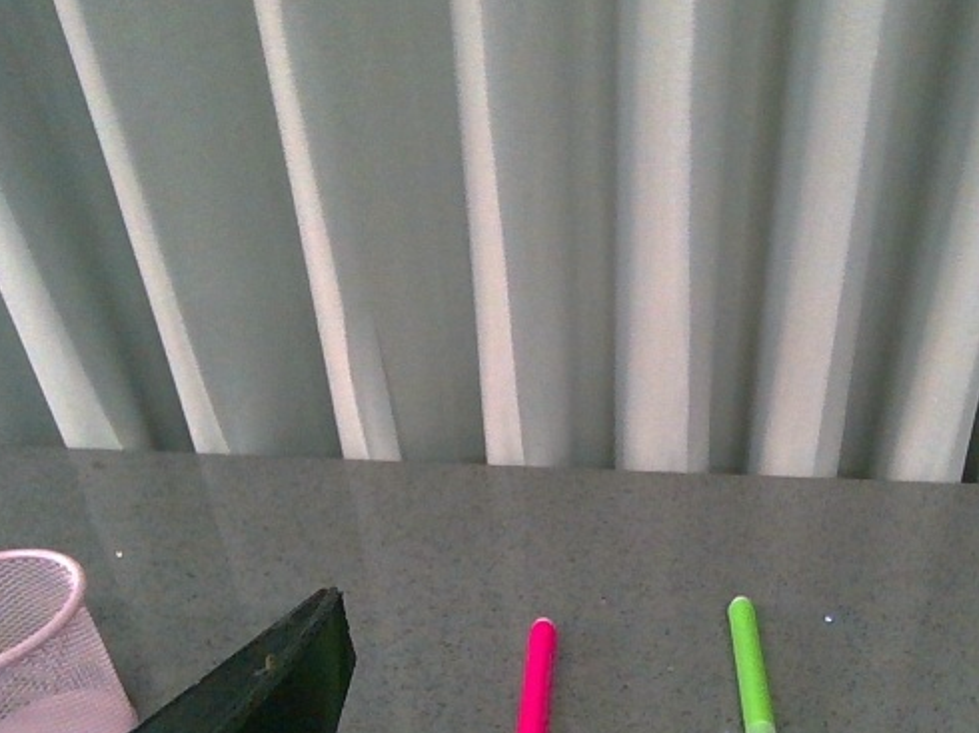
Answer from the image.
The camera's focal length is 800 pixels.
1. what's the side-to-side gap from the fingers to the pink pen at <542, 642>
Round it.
From here, 0.04 m left.
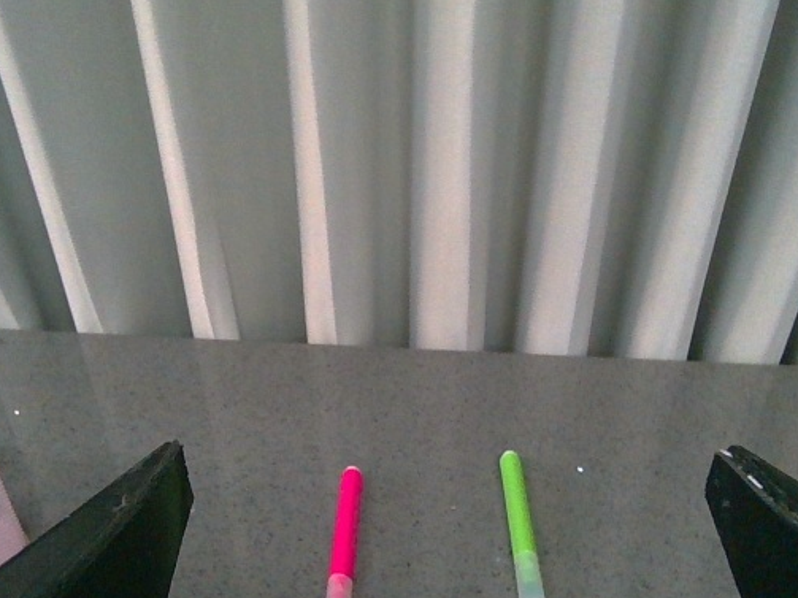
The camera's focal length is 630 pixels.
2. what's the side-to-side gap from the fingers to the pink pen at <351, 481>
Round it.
From here, 0.03 m left.
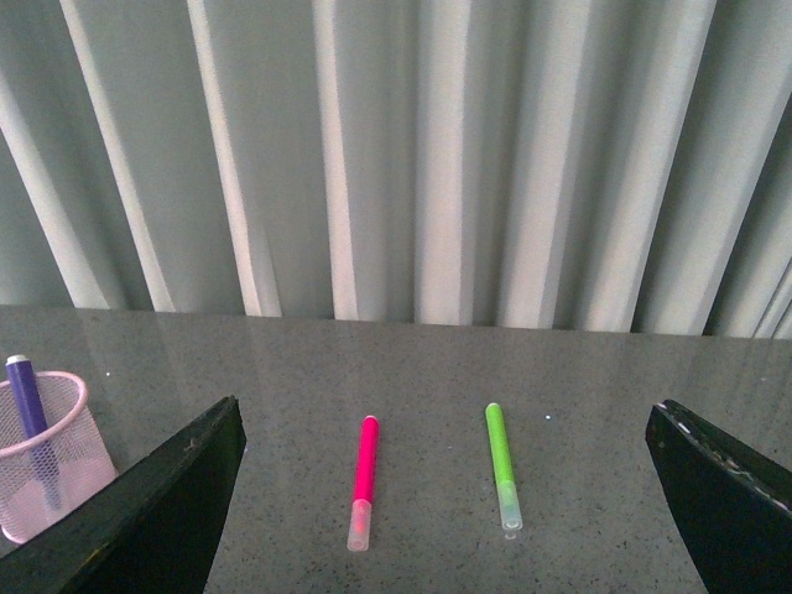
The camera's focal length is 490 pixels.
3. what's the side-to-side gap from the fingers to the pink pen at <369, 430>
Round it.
From here, 0.03 m left.
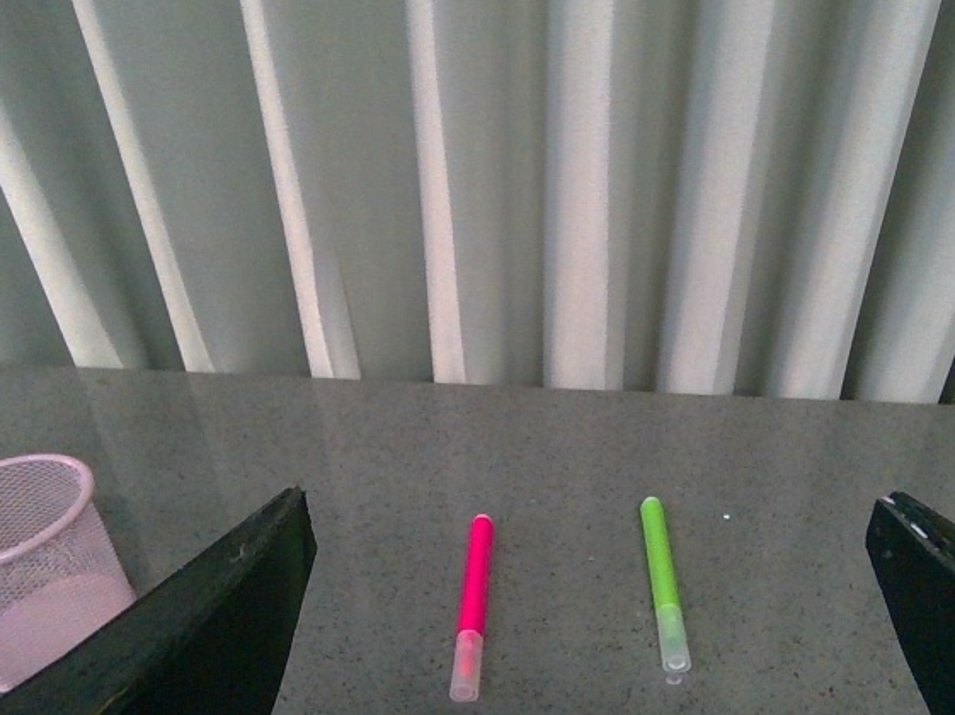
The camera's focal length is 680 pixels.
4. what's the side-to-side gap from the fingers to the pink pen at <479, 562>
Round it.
From here, 0.04 m left.
